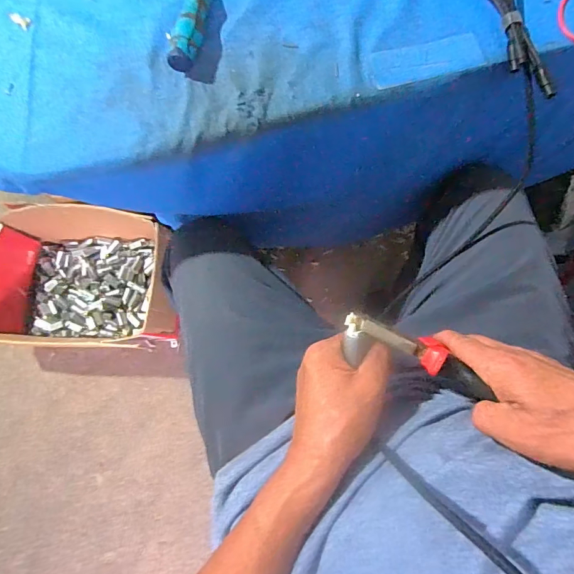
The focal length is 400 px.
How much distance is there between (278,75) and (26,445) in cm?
100.1

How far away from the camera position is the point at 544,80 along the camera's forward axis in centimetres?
35.5

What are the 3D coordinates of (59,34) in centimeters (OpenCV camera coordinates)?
(-25.1, -28.1, 44.2)

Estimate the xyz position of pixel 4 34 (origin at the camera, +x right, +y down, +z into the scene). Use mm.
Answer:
(-314, -282, 448)

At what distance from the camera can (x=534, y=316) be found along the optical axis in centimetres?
42.5

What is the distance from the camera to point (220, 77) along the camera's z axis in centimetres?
40.6

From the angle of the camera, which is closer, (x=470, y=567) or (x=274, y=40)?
(x=470, y=567)

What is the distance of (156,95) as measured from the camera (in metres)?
0.413

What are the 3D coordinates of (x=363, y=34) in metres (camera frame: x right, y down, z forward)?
(0.080, -0.264, 0.397)

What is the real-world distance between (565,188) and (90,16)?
3.023 feet

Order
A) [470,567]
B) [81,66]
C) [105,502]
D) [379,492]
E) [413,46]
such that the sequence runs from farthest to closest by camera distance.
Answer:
[105,502] → [81,66] → [413,46] → [379,492] → [470,567]

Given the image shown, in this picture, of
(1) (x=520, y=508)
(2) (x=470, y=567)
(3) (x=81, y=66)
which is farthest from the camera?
(3) (x=81, y=66)

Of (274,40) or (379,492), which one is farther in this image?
(274,40)

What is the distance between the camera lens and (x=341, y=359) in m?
0.323

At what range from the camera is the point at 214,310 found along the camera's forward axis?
469mm

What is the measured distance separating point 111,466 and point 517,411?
38.19 inches

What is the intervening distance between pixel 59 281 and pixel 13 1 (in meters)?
0.709

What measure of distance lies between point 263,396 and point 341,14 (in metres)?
0.408

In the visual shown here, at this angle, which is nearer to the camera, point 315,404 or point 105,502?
point 315,404

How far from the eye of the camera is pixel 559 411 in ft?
0.810

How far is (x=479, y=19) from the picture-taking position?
38.5 centimetres

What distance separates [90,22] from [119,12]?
3.4 cm

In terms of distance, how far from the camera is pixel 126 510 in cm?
96.9
